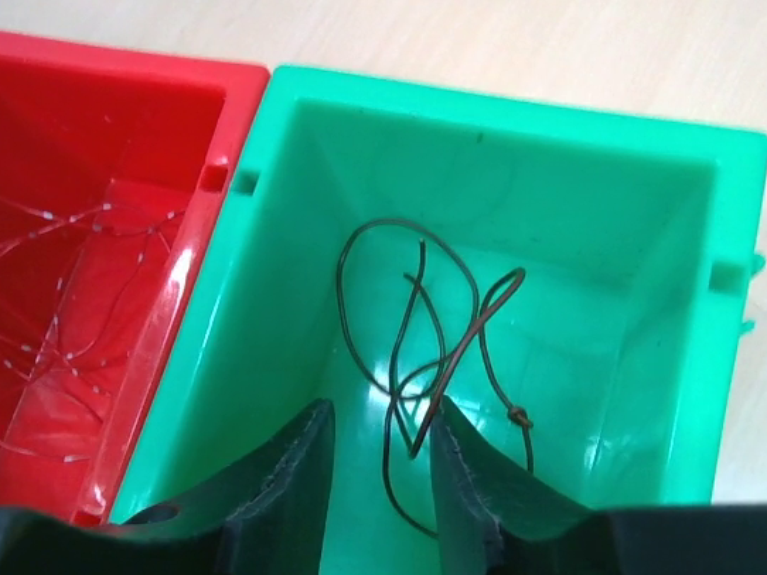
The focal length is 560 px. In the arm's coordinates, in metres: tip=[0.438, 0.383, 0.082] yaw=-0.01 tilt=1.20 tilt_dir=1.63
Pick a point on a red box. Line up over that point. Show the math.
Red box: at (91, 160)
Where the gripper would land: (407, 435)
Error right in the picture ≈ -0.112 m
Error up in the picture ≈ 0.100 m
Picture right, in the arm's axes = (cos(yaw), sin(yaw)) = (cos(-0.01), sin(-0.01)) = (1.000, -0.010)
Picture up, in the arm's axes = (-sin(yaw), cos(yaw)) = (0.010, 1.000)
Move = error right · picture right + error up · picture up = -0.112 · (1.000, -0.010) + 0.100 · (0.010, 1.000) = (-0.111, 0.101) m
New position = tip + move = (0.438, 0.383) + (-0.111, 0.101) = (0.327, 0.484) m
Length of the move = √((-0.111)² + 0.101²) = 0.150 m
Lined up already (within 0.02 m)? 0.150 ≥ 0.02, so no
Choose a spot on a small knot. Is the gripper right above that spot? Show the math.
Small knot: at (518, 415)
Where the gripper would land: (407, 435)
Error right in the picture ≈ 0.038 m
Error up in the picture ≈ 0.005 m
Picture right, in the arm's axes = (cos(yaw), sin(yaw)) = (cos(-0.01), sin(-0.01)) = (1.000, -0.010)
Picture up, in the arm's axes = (-sin(yaw), cos(yaw)) = (0.010, 1.000)
Move = error right · picture right + error up · picture up = 0.038 · (1.000, -0.010) + 0.005 · (0.010, 1.000) = (0.038, 0.005) m
New position = tip + move = (0.438, 0.383) + (0.038, 0.005) = (0.476, 0.388) m
Length of the move = √(0.038² + 0.005²) = 0.038 m
Lined up (within 0.02 m)? 0.038 ≥ 0.02, so no
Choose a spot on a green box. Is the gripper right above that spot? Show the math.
Green box: at (629, 214)
Where the gripper would land: (407, 435)
Error right in the picture ≈ 0.070 m
Error up in the picture ≈ 0.053 m
Picture right, in the arm's axes = (cos(yaw), sin(yaw)) = (cos(-0.01), sin(-0.01)) = (1.000, -0.010)
Picture up, in the arm's axes = (-sin(yaw), cos(yaw)) = (0.010, 1.000)
Move = error right · picture right + error up · picture up = 0.070 · (1.000, -0.010) + 0.053 · (0.010, 1.000) = (0.071, 0.052) m
New position = tip + move = (0.438, 0.383) + (0.071, 0.052) = (0.509, 0.435) m
Length of the move = √(0.071² + 0.052²) = 0.088 m
Lined up (within 0.02 m)? 0.088 ≥ 0.02, so no
